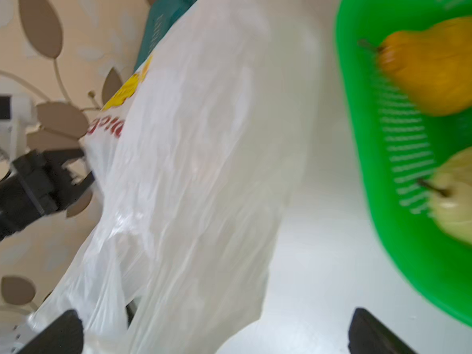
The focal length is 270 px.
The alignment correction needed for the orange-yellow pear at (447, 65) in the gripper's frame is 6.8 in to the right and 2.6 in up.
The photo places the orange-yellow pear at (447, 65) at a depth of 7.8 in.
